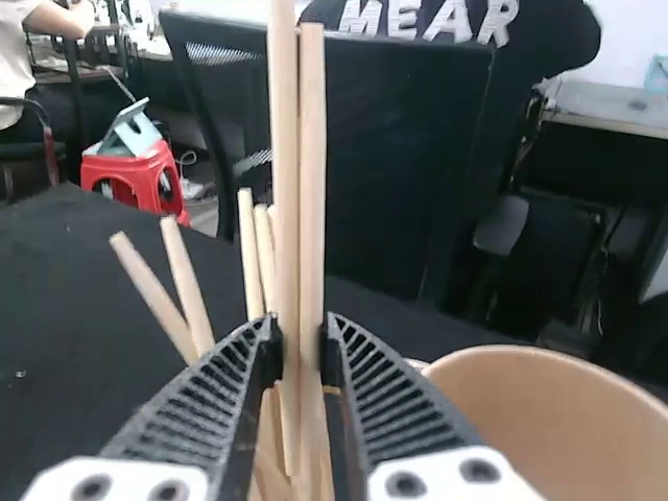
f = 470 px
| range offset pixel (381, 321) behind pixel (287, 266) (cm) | 28.4 |
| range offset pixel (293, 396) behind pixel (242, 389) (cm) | 3.6 |
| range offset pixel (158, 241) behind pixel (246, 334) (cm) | 38.3 |
